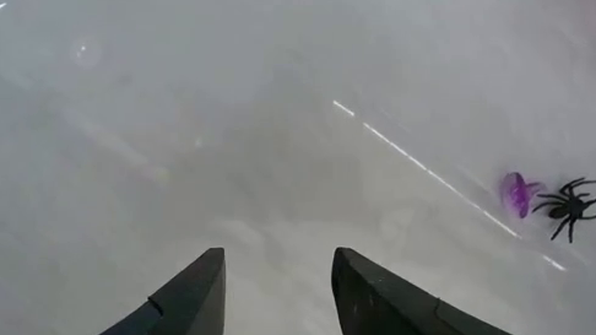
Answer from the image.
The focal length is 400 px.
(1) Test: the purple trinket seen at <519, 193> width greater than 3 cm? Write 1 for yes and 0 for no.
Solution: 0
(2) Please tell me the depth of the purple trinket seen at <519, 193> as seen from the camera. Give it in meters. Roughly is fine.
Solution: Its depth is about 0.21 m.
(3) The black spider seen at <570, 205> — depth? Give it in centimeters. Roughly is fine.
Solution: Somewhere near 21 cm.
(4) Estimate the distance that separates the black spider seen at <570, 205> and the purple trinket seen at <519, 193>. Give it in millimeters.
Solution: It's about 29 mm.
